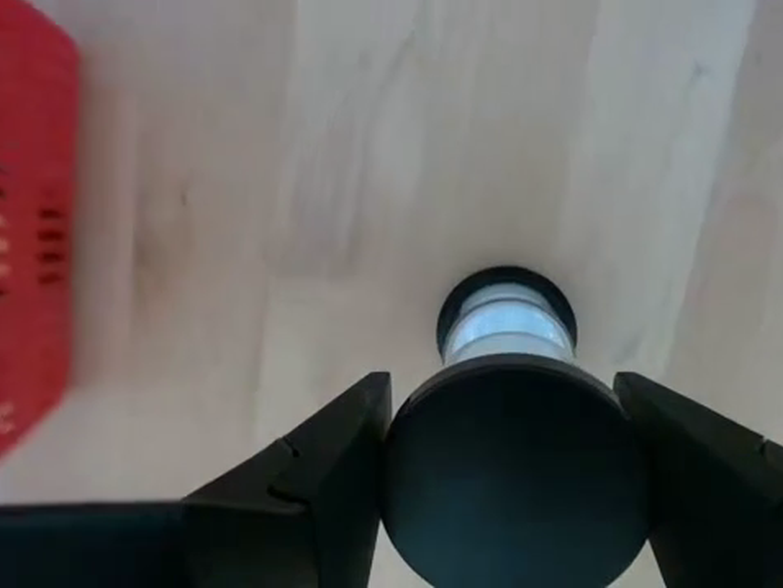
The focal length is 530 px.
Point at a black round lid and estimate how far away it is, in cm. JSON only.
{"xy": [516, 497], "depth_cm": 8.7}
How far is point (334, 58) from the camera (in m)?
0.165
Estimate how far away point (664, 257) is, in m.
0.176
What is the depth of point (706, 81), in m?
0.163
